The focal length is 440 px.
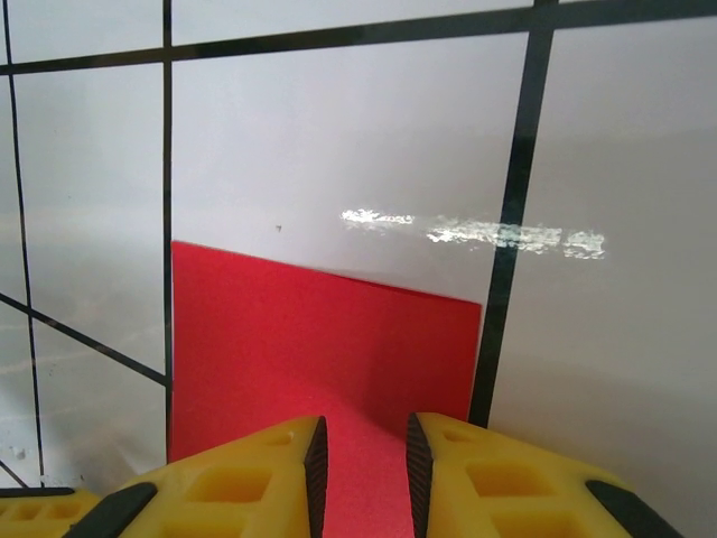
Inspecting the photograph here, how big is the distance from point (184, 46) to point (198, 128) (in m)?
0.022

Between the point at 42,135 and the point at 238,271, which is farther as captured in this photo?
the point at 42,135

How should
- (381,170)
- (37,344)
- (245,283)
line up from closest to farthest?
(381,170) < (245,283) < (37,344)

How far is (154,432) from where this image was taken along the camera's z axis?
0.153 m

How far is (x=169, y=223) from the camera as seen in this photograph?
13.3 centimetres

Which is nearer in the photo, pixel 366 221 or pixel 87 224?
pixel 366 221

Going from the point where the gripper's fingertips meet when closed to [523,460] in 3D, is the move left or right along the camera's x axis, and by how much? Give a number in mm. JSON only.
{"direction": "right", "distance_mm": 24}

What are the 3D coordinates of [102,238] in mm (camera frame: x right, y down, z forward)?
(-90, -12, 154)

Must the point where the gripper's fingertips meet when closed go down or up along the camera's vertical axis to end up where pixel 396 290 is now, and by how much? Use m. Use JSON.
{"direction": "up", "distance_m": 0.031}

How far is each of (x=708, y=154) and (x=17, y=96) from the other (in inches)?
8.74

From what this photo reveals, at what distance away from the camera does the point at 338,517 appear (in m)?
0.112

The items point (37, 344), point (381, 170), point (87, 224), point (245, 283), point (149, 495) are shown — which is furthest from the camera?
point (37, 344)

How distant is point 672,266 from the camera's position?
0.068 m

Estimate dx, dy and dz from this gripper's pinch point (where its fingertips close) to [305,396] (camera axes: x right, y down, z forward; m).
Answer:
(-0.016, -0.003, 0.019)

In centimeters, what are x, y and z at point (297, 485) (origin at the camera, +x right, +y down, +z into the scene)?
(-0.9, 3.1, 6.5)

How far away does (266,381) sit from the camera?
120 mm

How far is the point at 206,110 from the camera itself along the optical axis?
11.7cm

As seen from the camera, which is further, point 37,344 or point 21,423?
point 21,423

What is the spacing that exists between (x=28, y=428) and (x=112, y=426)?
0.082 metres

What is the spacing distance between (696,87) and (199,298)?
0.397 feet

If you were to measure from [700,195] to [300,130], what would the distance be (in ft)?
0.252

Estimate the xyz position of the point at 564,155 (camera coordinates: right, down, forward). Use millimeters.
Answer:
(34, -20, 74)

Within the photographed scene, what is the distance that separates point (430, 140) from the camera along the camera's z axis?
86 millimetres

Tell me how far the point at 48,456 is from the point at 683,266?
0.835ft

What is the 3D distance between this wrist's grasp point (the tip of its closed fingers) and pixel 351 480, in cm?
2.3

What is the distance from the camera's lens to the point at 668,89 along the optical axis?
0.213 feet

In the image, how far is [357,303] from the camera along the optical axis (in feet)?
0.328
